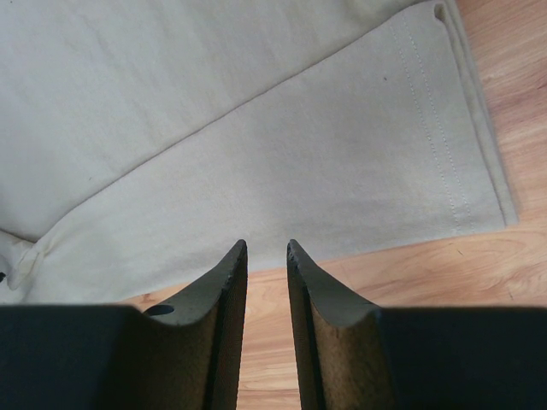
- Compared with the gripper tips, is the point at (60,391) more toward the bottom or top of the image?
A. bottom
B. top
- A
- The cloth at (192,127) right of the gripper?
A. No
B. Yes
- A
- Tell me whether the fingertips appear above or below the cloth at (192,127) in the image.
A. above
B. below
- B
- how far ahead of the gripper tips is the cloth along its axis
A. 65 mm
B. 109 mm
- B
